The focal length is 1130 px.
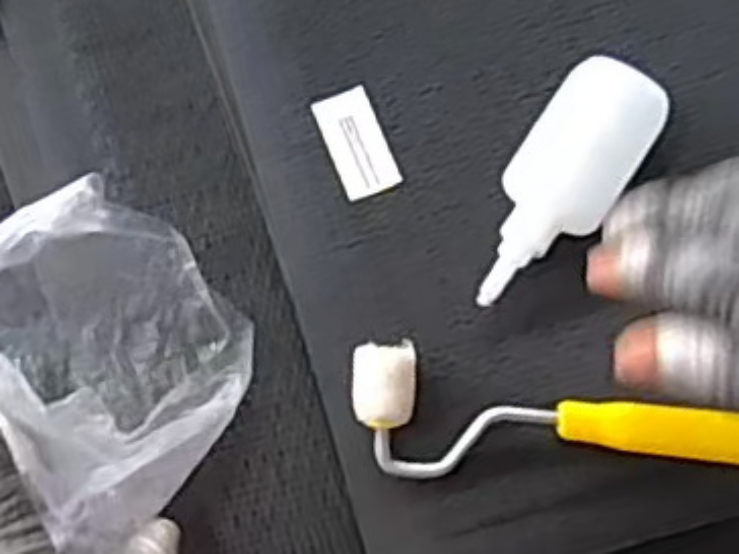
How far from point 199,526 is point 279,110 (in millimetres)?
191

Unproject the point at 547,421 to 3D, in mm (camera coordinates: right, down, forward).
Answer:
(74, 61, 485)

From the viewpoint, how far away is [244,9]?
0.527 metres

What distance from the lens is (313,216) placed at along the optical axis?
51.1 centimetres

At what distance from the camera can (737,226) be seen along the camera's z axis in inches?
16.42

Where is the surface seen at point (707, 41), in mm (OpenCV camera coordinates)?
(153, -107, 523)

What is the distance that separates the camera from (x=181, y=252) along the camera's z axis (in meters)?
0.498

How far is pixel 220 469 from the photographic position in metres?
0.496

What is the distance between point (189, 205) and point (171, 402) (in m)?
0.093

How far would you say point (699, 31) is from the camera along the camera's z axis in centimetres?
52.4

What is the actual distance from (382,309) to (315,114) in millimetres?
96

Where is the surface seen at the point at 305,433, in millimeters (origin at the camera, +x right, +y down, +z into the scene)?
(-29, 69, 502)

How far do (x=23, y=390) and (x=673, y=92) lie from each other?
314 mm

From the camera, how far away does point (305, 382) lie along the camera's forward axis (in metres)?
0.508

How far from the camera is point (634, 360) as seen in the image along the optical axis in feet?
1.387

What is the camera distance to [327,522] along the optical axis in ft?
1.620

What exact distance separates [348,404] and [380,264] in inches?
2.54
